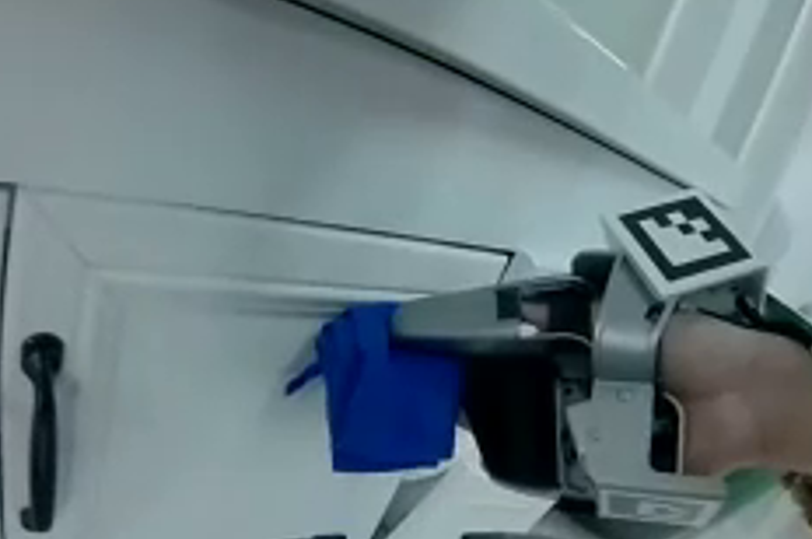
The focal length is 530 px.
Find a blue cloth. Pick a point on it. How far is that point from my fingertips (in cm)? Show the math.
Where the fingertips would meet: at (450, 524), depth ≈ 11.0 cm
Blue cloth: at (390, 404), depth ≈ 27.3 cm
Forward = object depth − fingertip depth = 27.3 − 11.0 = 16.3 cm
Right of the fingertips ≈ -2.0 cm
Down from the fingertips ≈ 1.1 cm
Distance = √(forward² + right² + down²) = √(16.3² + (-2.0)² + 1.1²) = 16.5 cm
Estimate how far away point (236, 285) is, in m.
0.250
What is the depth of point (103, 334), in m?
0.219
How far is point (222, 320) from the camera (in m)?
0.255
